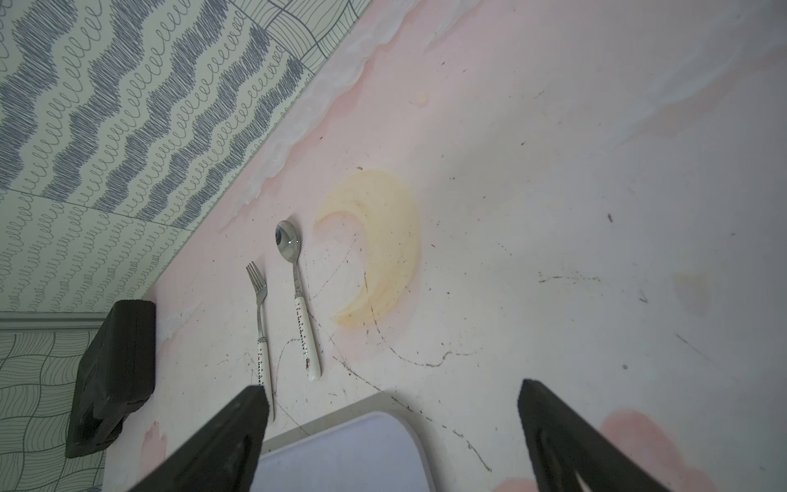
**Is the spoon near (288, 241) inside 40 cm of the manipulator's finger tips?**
yes

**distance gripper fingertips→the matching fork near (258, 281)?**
33.0 cm

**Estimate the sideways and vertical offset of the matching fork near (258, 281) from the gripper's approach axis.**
left by 18.0 cm; down by 12.4 cm

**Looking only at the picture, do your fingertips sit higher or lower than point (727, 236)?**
lower

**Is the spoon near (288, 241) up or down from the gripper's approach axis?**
down

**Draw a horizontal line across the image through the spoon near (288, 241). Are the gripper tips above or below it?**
below

